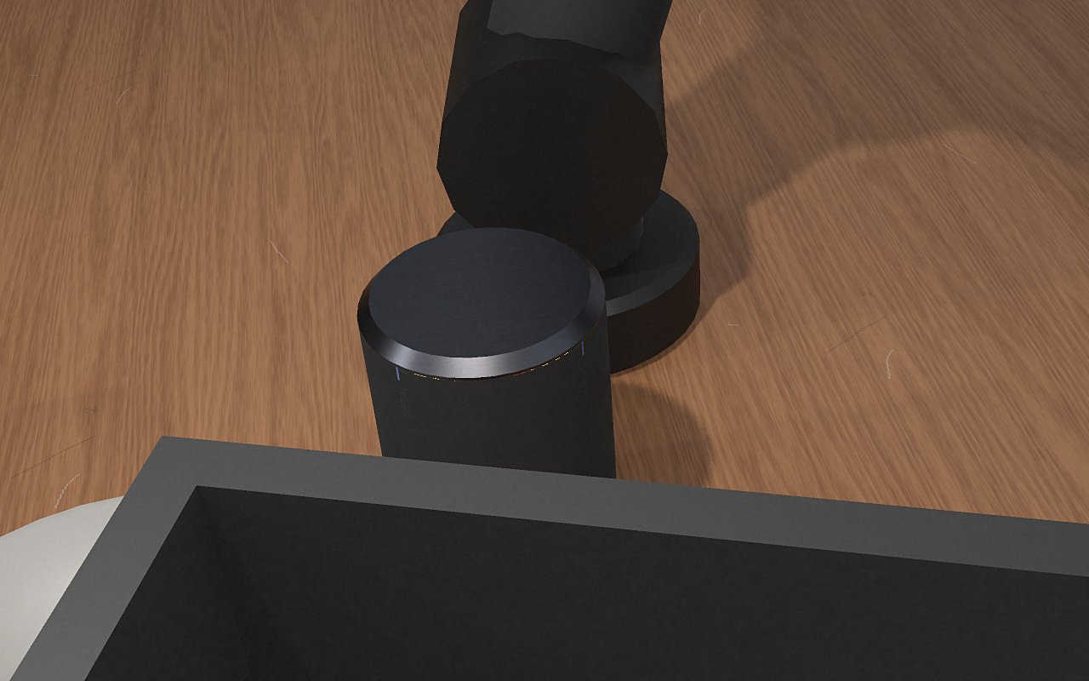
Operator: quick check: the surface at (548, 355) or the surface at (631, 153) closer to cam?
Robot: the surface at (548, 355)
Operator: quick check: the surface at (487, 498) or the surface at (614, 199) closer to cam?
Robot: the surface at (487, 498)
Operator: quick check: the surface at (226, 258) or the surface at (443, 366) closer to cam?
Robot: the surface at (443, 366)
Operator: Now find how far the surface at (614, 199) is from the surface at (491, 480). I need it in cm.
Robot: approximately 33.3 cm
